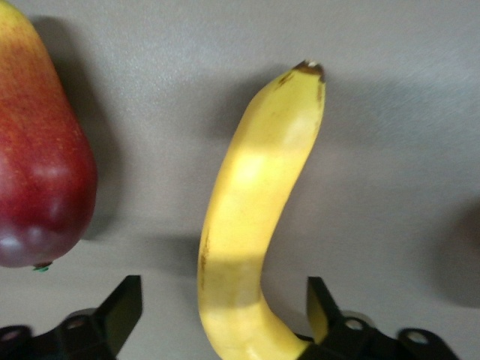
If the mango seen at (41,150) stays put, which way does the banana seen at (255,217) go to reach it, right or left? left
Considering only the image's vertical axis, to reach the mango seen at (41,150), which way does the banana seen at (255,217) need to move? up
